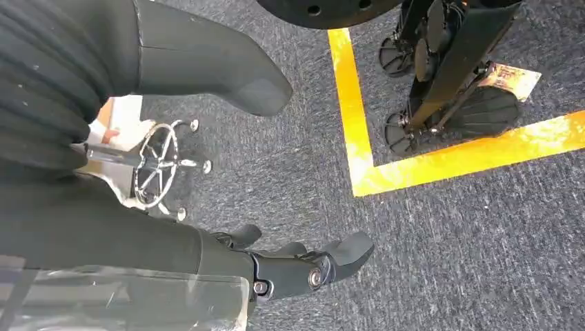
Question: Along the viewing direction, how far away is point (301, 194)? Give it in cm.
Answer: That's 75.3 cm.

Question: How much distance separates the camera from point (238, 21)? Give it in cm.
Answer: Depth: 105.0 cm.

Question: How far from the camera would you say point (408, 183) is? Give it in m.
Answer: 0.602 m.

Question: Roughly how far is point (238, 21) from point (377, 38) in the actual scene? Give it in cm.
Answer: ~56.1 cm

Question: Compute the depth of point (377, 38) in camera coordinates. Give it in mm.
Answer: Somewhere near 710 mm.

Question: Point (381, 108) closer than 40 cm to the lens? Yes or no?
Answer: no

